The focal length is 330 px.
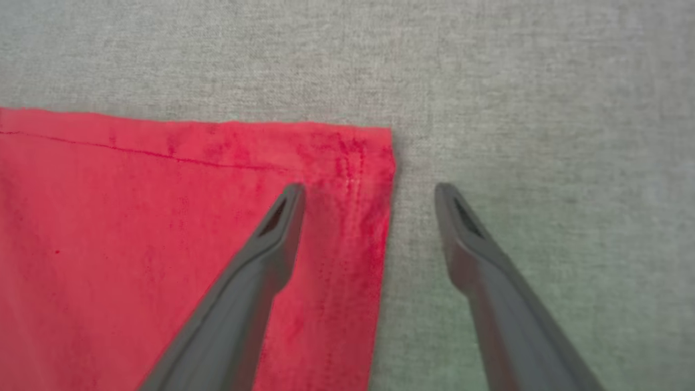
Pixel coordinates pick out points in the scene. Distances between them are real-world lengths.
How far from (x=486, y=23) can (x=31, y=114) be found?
0.693 feet

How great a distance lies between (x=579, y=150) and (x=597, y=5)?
0.056m

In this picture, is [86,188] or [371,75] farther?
[86,188]

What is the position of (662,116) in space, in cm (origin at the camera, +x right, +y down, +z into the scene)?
(10.3, -2.6, 9.7)

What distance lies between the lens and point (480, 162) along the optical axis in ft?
0.354

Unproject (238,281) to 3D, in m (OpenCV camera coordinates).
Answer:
(-0.024, 0.019, 0.074)

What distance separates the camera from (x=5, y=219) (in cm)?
15.1

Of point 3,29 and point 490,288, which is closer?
point 490,288

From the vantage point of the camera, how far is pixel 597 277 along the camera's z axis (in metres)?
0.096

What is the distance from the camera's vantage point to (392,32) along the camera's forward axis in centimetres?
12.3

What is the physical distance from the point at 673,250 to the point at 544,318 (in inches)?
2.65

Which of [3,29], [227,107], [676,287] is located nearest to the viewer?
[676,287]

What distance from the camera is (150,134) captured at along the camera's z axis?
0.139 m

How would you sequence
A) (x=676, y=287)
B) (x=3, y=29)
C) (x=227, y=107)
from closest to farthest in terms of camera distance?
(x=676, y=287) < (x=227, y=107) < (x=3, y=29)

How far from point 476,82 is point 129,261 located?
0.488 ft

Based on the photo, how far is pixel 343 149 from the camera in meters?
0.118

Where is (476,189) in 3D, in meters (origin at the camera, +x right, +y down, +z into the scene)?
(0.043, -0.002, 0.107)

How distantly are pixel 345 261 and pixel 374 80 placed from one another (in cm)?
6.7

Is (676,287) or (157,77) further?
(157,77)

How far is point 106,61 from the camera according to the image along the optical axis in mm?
156

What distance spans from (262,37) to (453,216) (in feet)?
0.356

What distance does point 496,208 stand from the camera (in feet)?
0.343

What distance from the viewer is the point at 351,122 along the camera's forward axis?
12.0 centimetres
